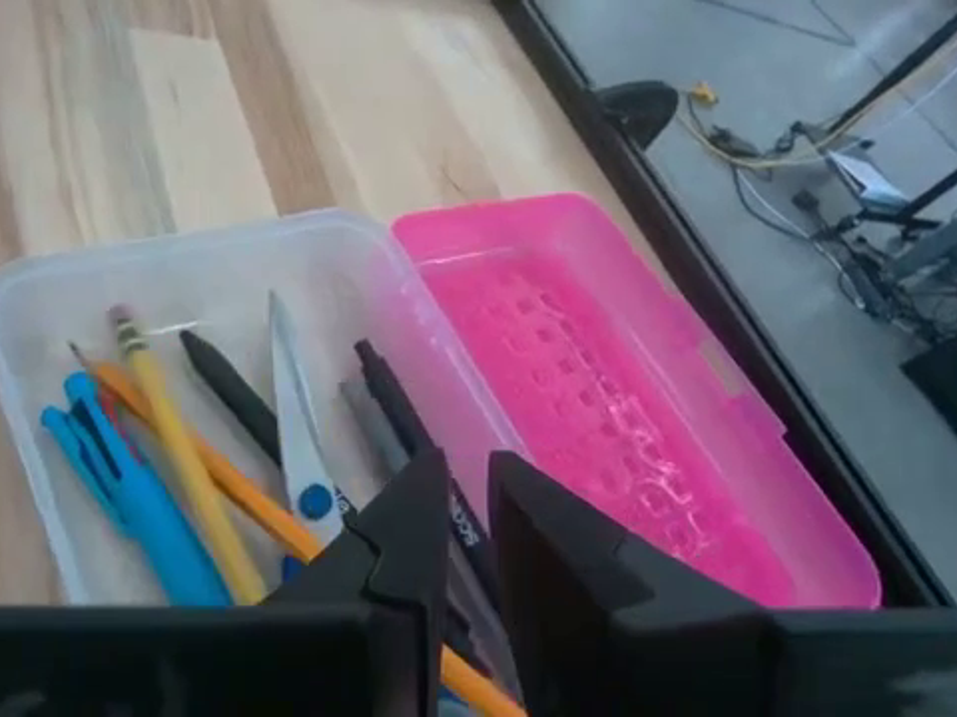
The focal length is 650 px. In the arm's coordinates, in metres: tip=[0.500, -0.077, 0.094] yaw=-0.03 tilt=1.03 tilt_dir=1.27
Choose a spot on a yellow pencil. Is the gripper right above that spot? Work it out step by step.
Yellow pencil: at (238, 570)
Where the gripper would land: (298, 618)
Offset right in the picture ≈ -0.023 m
Offset up in the picture ≈ 0.004 m
Picture right, in the arm's axes = (cos(yaw), sin(yaw)) = (cos(-0.03), sin(-0.03)) = (1.000, -0.030)
Picture up, in the arm's axes = (-sin(yaw), cos(yaw)) = (0.030, 1.000)
Move = offset right × picture right + offset up × picture up = -0.023 × (1.000, -0.030) + 0.004 × (0.030, 1.000) = (-0.023, 0.005) m
New position = tip + move = (0.500, -0.077) + (-0.023, 0.005) = (0.477, -0.072) m
Length of the move = √((-0.023)² + 0.005²) = 0.024 m
Lined up (within 0.02 m)? 0.024 ≥ 0.02, so no
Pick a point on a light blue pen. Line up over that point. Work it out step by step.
Light blue pen: at (118, 477)
Where the gripper would land: (298, 618)
Offset right in the picture ≈ -0.058 m
Offset up in the picture ≈ 0.029 m
Picture right, in the arm's axes = (cos(yaw), sin(yaw)) = (cos(-0.03), sin(-0.03)) = (1.000, -0.030)
Picture up, in the arm's axes = (-sin(yaw), cos(yaw)) = (0.030, 1.000)
Move = offset right × picture right + offset up × picture up = -0.058 × (1.000, -0.030) + 0.029 × (0.030, 1.000) = (-0.057, 0.031) m
New position = tip + move = (0.500, -0.077) + (-0.057, 0.031) = (0.443, -0.046) m
Length of the move = √((-0.057)² + 0.031²) = 0.065 m
Lined up to begin with (within 0.02 m)? 0.065 ≥ 0.02, so no
